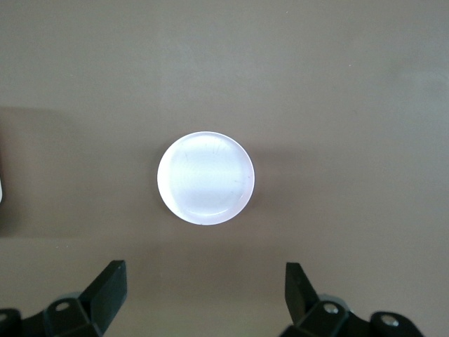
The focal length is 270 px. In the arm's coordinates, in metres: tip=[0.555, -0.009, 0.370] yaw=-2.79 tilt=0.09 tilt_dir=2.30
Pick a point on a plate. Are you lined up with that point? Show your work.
Plate: pixel (206, 170)
Going straight down, the gripper lands at: (212, 162)
Gap right in the picture ≈ -0.012 m
Gap up in the picture ≈ -0.015 m
Picture right, in the arm's axes = (cos(yaw), sin(yaw)) = (cos(-2.79), sin(-2.79)) = (-0.939, -0.344)
Picture up, in the arm's axes = (-sin(yaw), cos(yaw)) = (0.344, -0.939)
Move = gap right · picture right + gap up · picture up = -0.012 · (-0.939, -0.344) + (-0.015) · (0.344, -0.939) = (0.006, 0.018) m
Goal = tip + move = (0.555, -0.009) + (0.006, 0.018) = (0.561, 0.009) m
Distance to move = √(0.006² + 0.018²) = 0.019 m
Lined up (within 0.02 m)? 0.019 < 0.02, so yes
